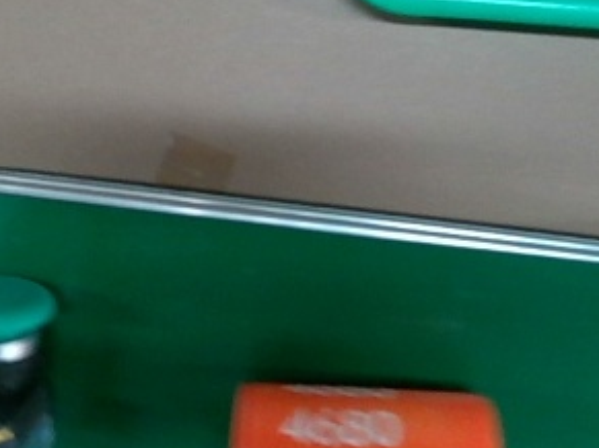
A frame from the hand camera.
Checking the point at (455,366) against the point at (87,173), the farther from the camera turns out to be the point at (87,173).
The point at (68,436) is at a depth of 0.282 m.
Looking through the camera, the point at (87,440) is about 0.282 m away.
